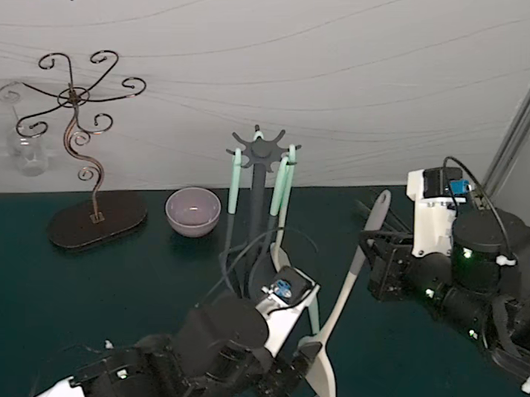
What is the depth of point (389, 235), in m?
0.594
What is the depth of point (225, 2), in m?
0.918
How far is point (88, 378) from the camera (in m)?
0.470
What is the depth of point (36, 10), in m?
0.935
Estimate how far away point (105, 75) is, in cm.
96.5
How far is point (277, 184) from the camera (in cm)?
74.3
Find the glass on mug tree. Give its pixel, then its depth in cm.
(26, 148), 101.4 cm
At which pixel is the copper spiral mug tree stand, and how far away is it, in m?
(92, 226), 1.148 m
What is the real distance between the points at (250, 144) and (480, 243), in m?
0.361
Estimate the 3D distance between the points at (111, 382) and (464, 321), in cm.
32.4
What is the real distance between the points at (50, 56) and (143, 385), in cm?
74.0
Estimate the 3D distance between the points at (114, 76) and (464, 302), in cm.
70.4
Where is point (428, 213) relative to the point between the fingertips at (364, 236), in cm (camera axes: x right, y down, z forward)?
3.7, -2.2, -10.2
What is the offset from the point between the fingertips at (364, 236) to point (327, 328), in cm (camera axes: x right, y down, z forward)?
-3.3, 12.1, 5.6
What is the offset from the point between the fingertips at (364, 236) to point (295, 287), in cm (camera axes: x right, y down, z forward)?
-10.4, 5.2, -12.7
